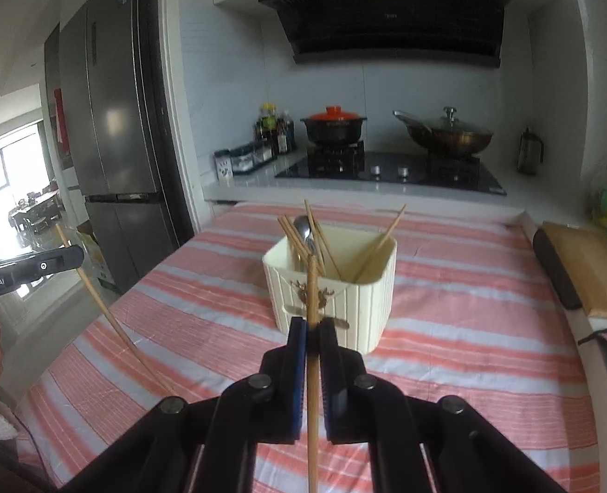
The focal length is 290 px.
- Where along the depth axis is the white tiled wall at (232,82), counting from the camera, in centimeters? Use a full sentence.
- Along the camera's viewing axis, the white tiled wall at (232,82) is 100.2 cm out.
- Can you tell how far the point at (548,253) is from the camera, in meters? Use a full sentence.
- The z-distance from the camera to the point at (548,253) is 0.426 m.
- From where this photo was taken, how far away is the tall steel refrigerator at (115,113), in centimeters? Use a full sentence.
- Along the camera's viewing axis, the tall steel refrigerator at (115,113) is 88.0 cm out.
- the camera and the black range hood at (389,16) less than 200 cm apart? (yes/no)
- yes
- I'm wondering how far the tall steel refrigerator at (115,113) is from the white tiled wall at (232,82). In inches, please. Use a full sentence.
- A straight line from the white tiled wall at (232,82) to the tall steel refrigerator at (115,113) would be 19.9 in long.
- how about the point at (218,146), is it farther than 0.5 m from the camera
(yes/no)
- yes
